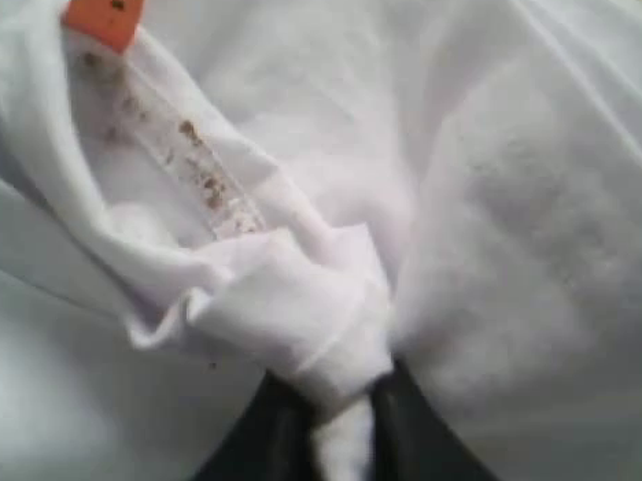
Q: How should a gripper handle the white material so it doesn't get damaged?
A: Pinch a fold firmly and lift it slowly so it doesn't snag or tear.
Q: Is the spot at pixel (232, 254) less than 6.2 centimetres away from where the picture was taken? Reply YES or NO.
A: NO
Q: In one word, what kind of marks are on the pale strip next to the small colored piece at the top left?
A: Spots
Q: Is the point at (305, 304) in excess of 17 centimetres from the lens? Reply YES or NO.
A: NO
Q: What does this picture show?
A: A close-up of bunched white fabric with brown spots along a strip and a small orange piece near the top left, with dark blurry shapes at the bottom edge.
